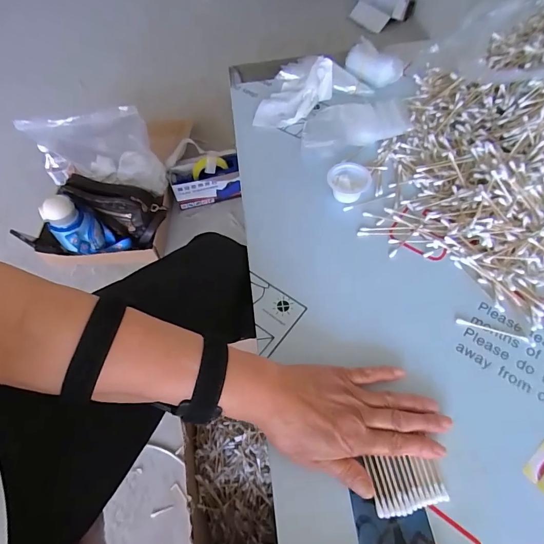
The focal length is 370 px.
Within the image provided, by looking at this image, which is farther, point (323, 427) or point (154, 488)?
point (154, 488)

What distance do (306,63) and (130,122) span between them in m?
0.441

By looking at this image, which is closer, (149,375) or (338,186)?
(149,375)

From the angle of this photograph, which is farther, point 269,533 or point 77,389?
point 269,533

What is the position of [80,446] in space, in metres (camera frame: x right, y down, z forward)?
(-0.190, 0.174, 0.368)

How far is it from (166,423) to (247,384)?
0.556m

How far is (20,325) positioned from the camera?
238 millimetres

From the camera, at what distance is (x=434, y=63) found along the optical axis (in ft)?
1.888

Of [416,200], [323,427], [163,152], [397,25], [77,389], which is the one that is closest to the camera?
[323,427]

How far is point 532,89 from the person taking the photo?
452 millimetres

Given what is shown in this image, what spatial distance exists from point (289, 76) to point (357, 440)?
55.4 centimetres

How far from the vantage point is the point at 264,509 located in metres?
0.647

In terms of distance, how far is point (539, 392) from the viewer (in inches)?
13.86

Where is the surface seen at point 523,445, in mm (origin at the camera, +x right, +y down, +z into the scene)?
(224, 155, 330)

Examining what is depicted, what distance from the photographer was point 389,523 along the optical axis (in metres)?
0.306

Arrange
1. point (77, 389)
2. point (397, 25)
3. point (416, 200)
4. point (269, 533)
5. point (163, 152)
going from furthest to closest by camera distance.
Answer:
point (397, 25)
point (163, 152)
point (269, 533)
point (416, 200)
point (77, 389)

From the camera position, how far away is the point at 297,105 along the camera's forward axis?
570mm

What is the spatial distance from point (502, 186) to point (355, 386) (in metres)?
0.282

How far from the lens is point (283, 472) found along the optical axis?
33.4 cm

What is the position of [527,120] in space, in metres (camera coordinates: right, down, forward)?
(0.309, -0.184, 0.448)

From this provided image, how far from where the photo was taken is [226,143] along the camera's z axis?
1.235 meters

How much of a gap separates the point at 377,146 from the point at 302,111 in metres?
0.127

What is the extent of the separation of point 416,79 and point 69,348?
60.8 cm
